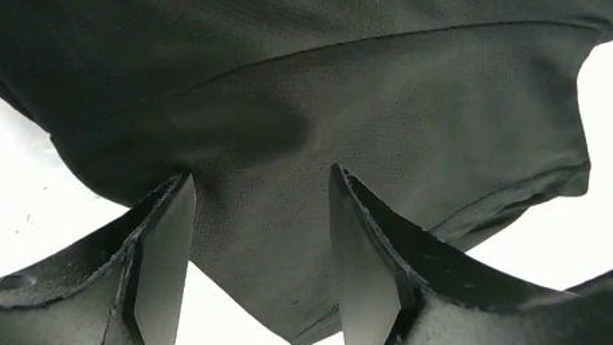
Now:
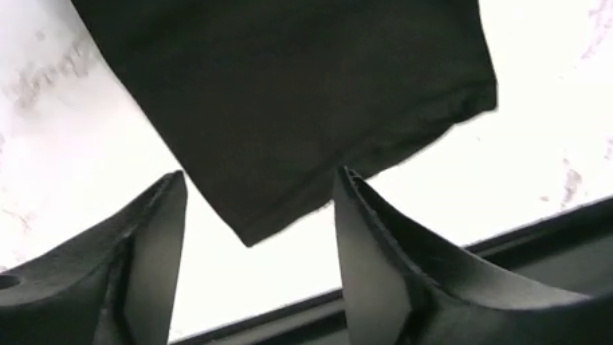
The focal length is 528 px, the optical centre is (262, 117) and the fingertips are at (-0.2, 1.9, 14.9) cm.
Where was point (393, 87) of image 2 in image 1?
[468, 184]
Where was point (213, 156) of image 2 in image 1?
[264, 279]
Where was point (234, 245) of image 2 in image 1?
out of view
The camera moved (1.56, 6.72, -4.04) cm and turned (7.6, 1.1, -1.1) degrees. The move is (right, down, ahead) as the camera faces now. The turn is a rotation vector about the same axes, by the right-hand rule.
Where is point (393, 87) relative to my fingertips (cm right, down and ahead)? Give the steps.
Match in image 1: (468, 184)
Lens distortion: small
Corrected for the turn = (468, 184) rotated by (-7.6, -1.1, 1.1) degrees = (460, 260)
Shift in y = 260 − 87 = 173 px
Pixels from centre = 260 − 117 = 143 px
Depth = (focal length × move down − pixels from centre × move ahead) / shift = (528 × 6.72 − 143 × (-4.04)) / 173 = (3548.16 − (-577.72)) / 173 = 4125.88 / 173 = 23.8 cm
Right of the camera = (x − centre x) × depth / focal length = (393 − 262) × 23.8 / 528 = 5.9 cm
Down from the camera = (y − centre y) × depth / focal length = (87 − 117) × 23.8 / 528 = -1.4 cm
Offset = (right, down, depth) − fingertips = (5.9, -1.4, 23.8) − (-0.2, 1.9, 14.9) = (6.1, -3.3, 8.9) cm
Between the fingers? no
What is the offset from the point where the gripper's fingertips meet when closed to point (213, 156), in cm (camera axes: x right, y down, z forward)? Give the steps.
Match in image 1: (264, 279)
Lens distortion: small
Corrected for the turn = (264, 279) rotated by (-7.6, -1.1, 1.1) degrees = (250, 359)
Shift in y = 359 − 156 = 203 px
Pixels from centre = 359 − 117 = 242 px
Depth = (focal length × move down − pixels from centre × move ahead) / shift = (528 × 6.72 − 242 × (-4.04)) / 203 = (3548.16 − (-977.68)) / 203 = 4525.84 / 203 = 22.3 cm
Right of the camera = (x − centre x) × depth / focal length = (213 − 262) × 22.3 / 528 = -2.1 cm
Down from the camera = (y − centre y) × depth / focal length = (156 − 117) × 22.3 / 528 = 1.6 cm
Offset = (right, down, depth) − fingertips = (-2.1, 1.6, 22.3) − (-0.2, 1.9, 14.9) = (-1.9, -0.3, 7.4) cm
Between the fingers? no
